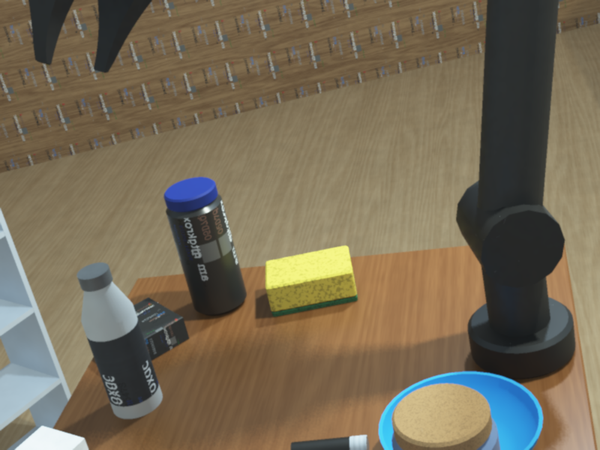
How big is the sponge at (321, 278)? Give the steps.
Physical size ≈ 9.3 cm
Edges: (266, 289), (353, 273)
Size in the image = √((353 - 266)² + (289 - 273)²) = 88 px
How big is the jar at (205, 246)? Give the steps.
Physical size ≈ 15.3 cm
Edges: (186, 179), (224, 314)
Size in the image = √((224 - 186)² + (314 - 179)²) = 140 px
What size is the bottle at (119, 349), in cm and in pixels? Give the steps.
Physical size ≈ 15.7 cm
Edges: (90, 265), (143, 416)
Size in the image = √((143 - 90)² + (416 - 265)²) = 160 px
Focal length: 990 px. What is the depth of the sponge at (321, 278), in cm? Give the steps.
Distance from the camera = focal length × physical size / size in the image = 990 × 9.3 / 88 = 104.6 cm
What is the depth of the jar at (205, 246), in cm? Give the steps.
Distance from the camera = focal length × physical size / size in the image = 990 × 15.3 / 140 = 108.2 cm
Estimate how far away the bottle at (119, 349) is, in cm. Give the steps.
Distance from the camera = focal length × physical size / size in the image = 990 × 15.7 / 160 = 97.1 cm
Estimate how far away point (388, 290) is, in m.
1.065
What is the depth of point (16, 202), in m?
3.523
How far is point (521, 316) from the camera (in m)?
0.873
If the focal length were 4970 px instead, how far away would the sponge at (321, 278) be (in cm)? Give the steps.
Distance from the camera = focal length × physical size / size in the image = 4970 × 9.3 / 88 = 525.2 cm
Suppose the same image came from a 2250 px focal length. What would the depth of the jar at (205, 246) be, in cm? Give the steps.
Distance from the camera = focal length × physical size / size in the image = 2250 × 15.3 / 140 = 245.9 cm
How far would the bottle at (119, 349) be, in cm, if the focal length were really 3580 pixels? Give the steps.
Distance from the camera = focal length × physical size / size in the image = 3580 × 15.7 / 160 = 351.3 cm
